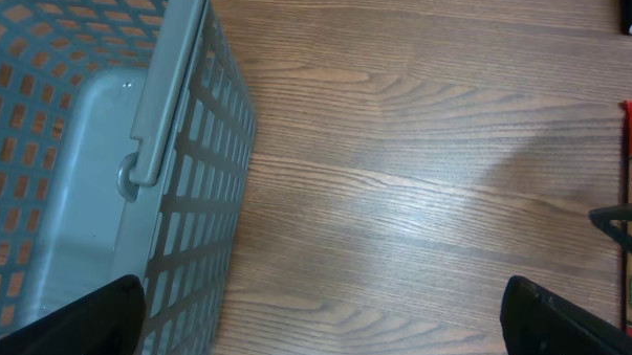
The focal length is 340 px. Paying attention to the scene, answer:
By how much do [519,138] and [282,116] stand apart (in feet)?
0.941

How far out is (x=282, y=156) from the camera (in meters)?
0.422

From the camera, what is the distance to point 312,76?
432 millimetres

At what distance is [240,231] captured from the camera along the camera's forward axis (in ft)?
1.363

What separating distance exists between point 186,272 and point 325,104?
0.870 ft

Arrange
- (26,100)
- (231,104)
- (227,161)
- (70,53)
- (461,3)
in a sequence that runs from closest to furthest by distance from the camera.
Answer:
(231,104), (227,161), (26,100), (70,53), (461,3)

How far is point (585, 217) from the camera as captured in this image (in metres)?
0.383

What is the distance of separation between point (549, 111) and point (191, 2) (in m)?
0.416

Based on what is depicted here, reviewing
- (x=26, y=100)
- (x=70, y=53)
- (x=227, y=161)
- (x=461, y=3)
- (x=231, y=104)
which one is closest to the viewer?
(x=231, y=104)

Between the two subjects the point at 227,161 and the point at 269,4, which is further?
the point at 269,4

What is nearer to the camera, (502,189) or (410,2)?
(502,189)

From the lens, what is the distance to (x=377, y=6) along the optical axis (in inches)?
17.19

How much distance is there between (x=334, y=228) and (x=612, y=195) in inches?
12.61

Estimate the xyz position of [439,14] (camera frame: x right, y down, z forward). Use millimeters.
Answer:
(157, -208, 428)

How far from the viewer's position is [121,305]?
0.082 m

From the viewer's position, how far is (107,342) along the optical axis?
0.081 m

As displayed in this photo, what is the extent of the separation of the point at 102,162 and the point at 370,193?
345mm

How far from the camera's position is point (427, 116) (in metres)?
0.413

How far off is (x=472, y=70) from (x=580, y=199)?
0.195 m

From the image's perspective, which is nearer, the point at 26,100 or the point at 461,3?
the point at 26,100

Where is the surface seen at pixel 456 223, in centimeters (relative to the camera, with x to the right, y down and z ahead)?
(16.3, 5.4, 39.5)

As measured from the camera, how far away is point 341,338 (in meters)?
0.391

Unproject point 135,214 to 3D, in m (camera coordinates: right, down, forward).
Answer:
(-0.081, 0.016, 0.152)
